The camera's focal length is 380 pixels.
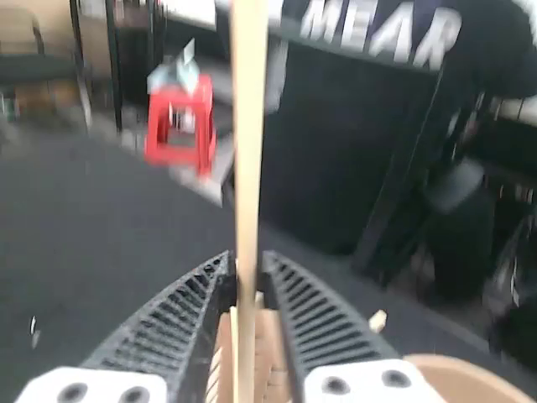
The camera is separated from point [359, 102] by 60.4 centimetres.
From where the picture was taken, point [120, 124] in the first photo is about 170.5 centimetres away.
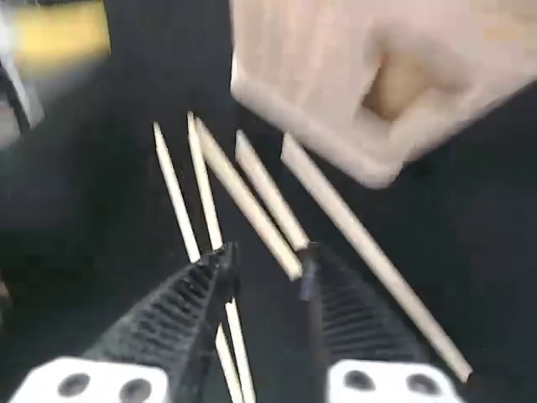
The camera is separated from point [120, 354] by 8.2 centimetres.
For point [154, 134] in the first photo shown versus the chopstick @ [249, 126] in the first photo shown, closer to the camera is the chopstick @ [249, 126] in the first photo shown.
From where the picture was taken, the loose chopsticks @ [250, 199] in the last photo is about 24.7 centimetres away.
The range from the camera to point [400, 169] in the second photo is 25.5 centimetres.
